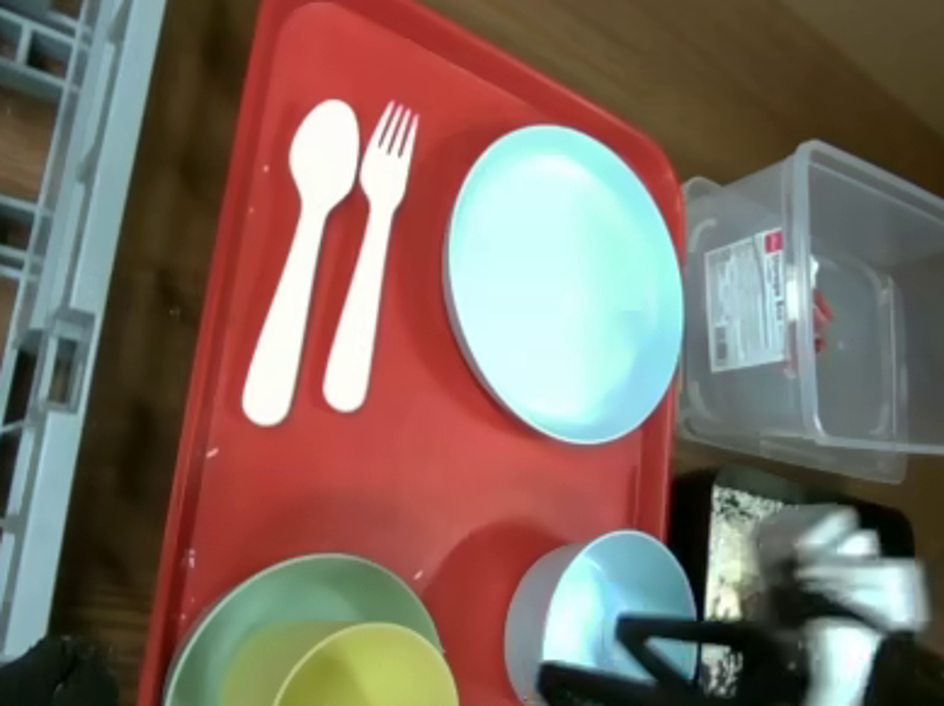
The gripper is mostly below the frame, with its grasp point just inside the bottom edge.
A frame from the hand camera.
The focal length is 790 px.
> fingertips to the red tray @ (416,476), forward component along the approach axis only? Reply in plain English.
Moving straight along its axis, the tool tip reaches the level of the red tray @ (416,476) after 267mm.
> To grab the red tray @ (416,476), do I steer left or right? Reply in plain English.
In the photo, the red tray @ (416,476) is found to the left of the gripper.
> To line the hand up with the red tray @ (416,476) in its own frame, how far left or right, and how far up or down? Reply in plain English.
To line the gripper up with the red tray @ (416,476) in its own frame, it should move 37mm to the left and 137mm down.
